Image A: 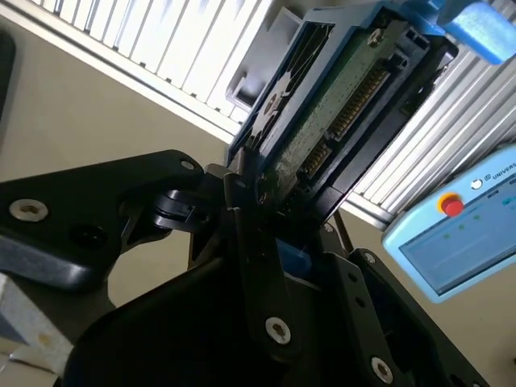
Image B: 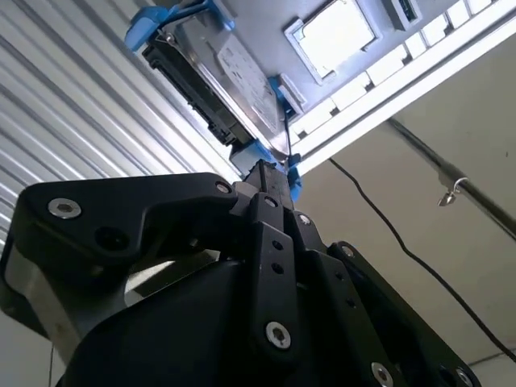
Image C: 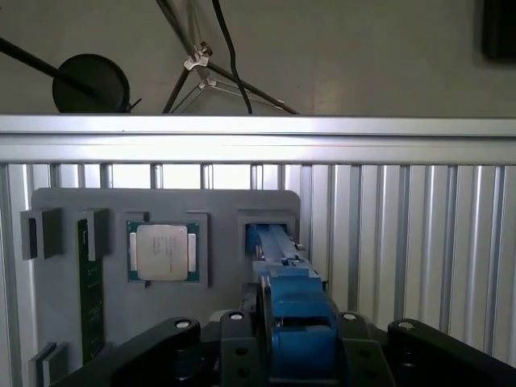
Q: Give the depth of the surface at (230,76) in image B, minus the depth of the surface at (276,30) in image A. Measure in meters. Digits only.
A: -0.229
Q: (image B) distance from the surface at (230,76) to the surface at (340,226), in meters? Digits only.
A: 1.359
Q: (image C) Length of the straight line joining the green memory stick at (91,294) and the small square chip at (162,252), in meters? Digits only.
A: 0.062
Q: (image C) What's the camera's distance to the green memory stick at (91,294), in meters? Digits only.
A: 0.237
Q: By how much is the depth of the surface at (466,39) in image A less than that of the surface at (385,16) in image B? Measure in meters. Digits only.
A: 0.185
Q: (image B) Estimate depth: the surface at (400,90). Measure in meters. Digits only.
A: 0.313
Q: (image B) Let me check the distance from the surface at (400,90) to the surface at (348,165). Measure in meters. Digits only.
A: 0.977
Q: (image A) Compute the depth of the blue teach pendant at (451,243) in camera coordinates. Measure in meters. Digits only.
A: 0.550
